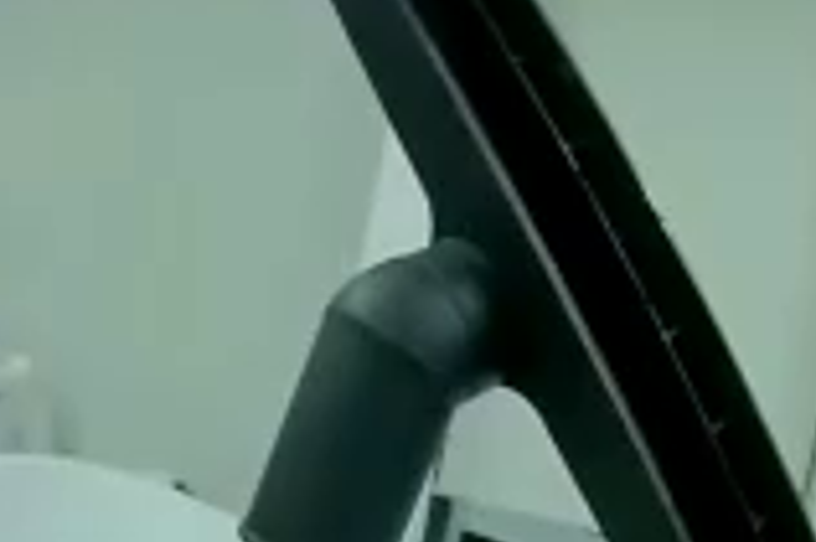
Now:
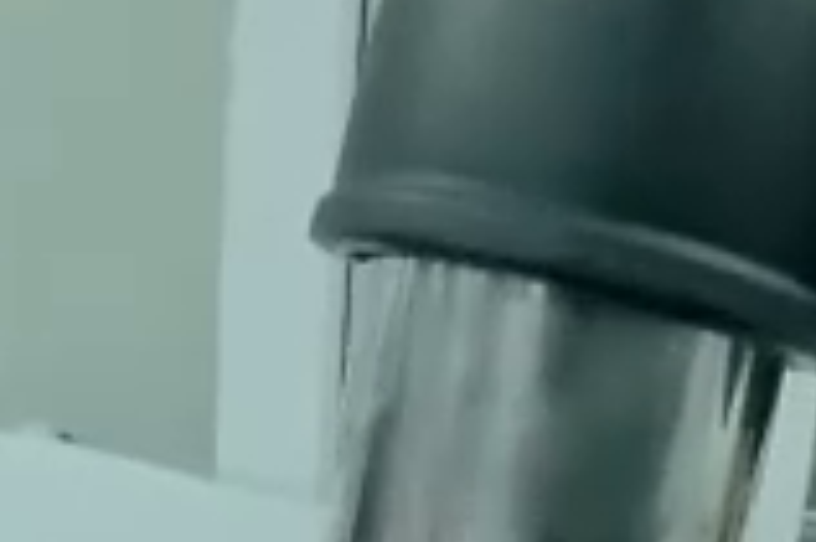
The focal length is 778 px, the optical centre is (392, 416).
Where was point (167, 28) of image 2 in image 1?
[328, 137]
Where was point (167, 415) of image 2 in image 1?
hidden
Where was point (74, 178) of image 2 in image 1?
[227, 258]
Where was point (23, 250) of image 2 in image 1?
[172, 314]
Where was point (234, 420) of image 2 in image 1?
hidden
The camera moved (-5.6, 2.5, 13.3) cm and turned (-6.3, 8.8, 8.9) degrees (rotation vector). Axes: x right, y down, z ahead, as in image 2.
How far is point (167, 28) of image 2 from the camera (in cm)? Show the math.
In image 1: (328, 137)
Lens distortion: too large to triangulate
Depth ≈ 150.7 cm
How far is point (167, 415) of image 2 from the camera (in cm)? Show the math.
In image 1: hidden, so can't triangulate
Depth ≈ 163.6 cm
